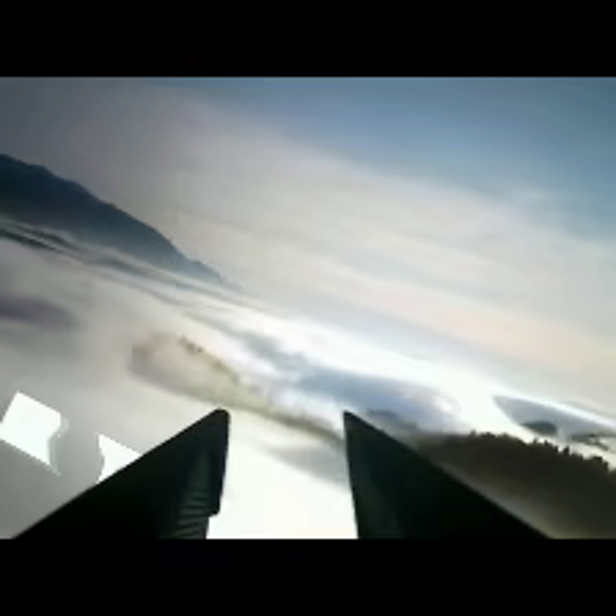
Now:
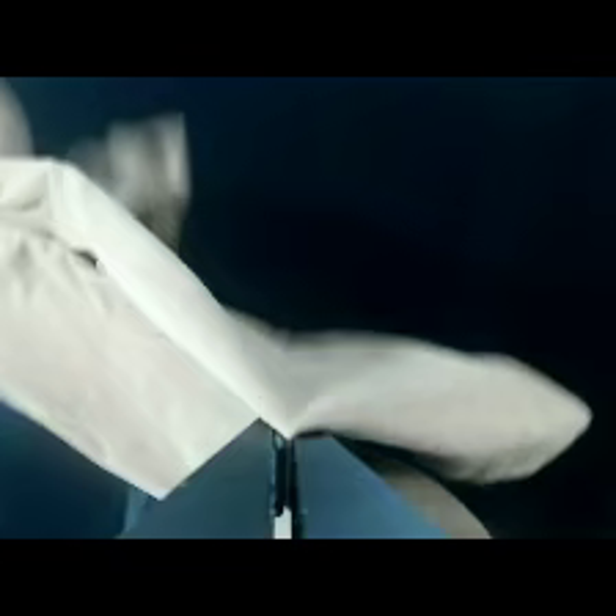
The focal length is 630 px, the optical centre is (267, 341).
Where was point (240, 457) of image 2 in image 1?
on the gripper
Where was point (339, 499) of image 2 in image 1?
on the gripper
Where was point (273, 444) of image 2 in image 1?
on the gripper
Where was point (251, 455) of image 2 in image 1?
on the gripper
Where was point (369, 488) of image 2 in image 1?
on the gripper
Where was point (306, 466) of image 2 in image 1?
on the gripper
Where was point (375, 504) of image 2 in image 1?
on the gripper
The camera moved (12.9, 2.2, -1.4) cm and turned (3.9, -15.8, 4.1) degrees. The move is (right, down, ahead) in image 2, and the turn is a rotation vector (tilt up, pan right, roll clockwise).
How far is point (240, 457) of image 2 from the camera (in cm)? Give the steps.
Match in image 1: it moves with the camera, so can't triangulate
Depth ≈ 13.0 cm
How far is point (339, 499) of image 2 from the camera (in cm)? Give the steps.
Match in image 1: it moves with the camera, so can't triangulate
Depth ≈ 11.2 cm
